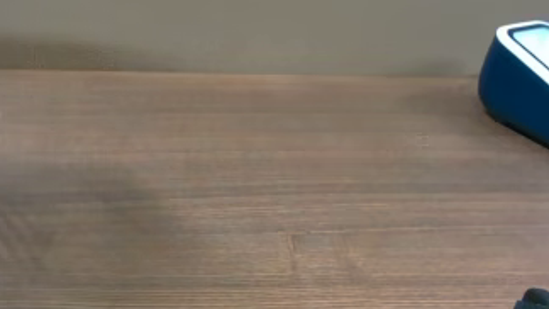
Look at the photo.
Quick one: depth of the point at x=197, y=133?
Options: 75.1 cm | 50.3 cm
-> 50.3 cm
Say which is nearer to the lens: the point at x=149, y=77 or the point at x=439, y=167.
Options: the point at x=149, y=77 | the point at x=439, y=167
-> the point at x=439, y=167
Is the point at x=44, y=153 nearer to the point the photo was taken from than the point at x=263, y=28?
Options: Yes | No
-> Yes
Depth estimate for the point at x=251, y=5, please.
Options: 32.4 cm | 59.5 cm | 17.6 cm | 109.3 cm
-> 59.5 cm
